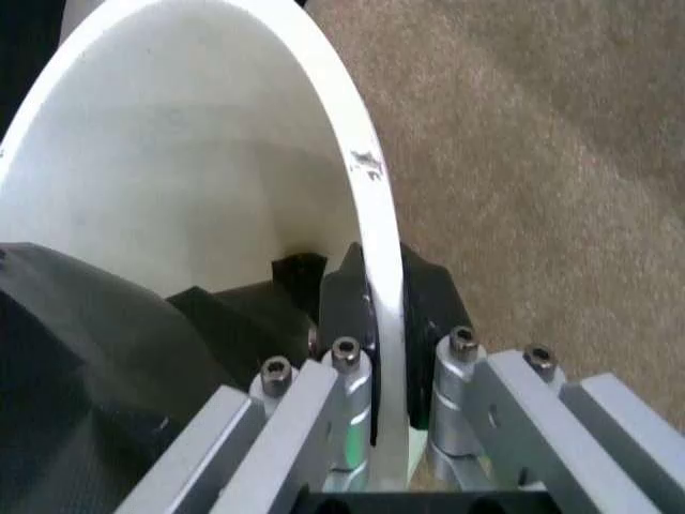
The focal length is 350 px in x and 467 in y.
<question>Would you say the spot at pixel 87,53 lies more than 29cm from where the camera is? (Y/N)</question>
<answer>N</answer>
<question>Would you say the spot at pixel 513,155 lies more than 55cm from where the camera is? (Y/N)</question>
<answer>N</answer>
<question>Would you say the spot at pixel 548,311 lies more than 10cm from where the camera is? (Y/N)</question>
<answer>Y</answer>
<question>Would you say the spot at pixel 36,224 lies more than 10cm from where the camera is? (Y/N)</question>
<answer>Y</answer>
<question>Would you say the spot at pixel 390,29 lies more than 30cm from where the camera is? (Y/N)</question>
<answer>Y</answer>
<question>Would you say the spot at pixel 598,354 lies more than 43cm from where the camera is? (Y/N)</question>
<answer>N</answer>
